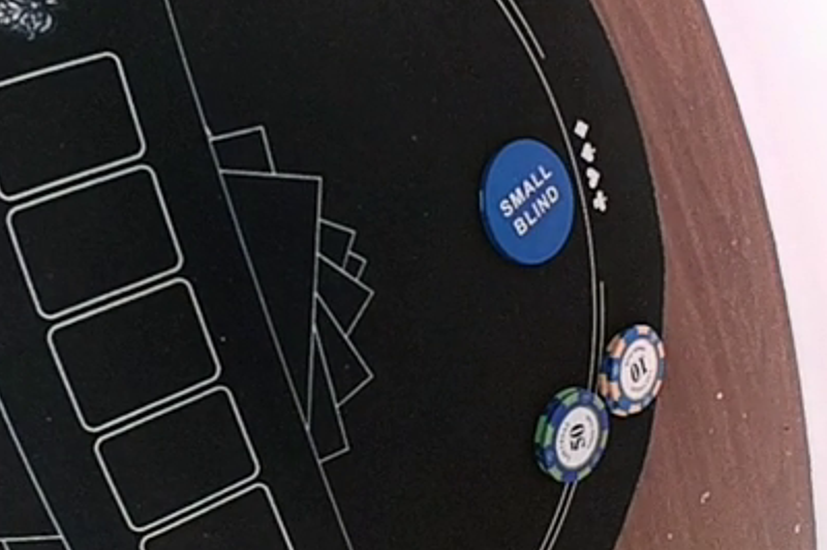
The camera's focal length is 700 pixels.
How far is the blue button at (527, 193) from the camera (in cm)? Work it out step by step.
Physical size ≈ 4.9 cm
Opposite edges: (527, 139), (527, 263)
Apparent size = 263 - 139 = 124 px
Depth = focal length * physical size / apparent size = 700 * 4.9 / 124 = 27.7 cm
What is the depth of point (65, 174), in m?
0.190
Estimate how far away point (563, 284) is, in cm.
28.1
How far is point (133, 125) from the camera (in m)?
0.200
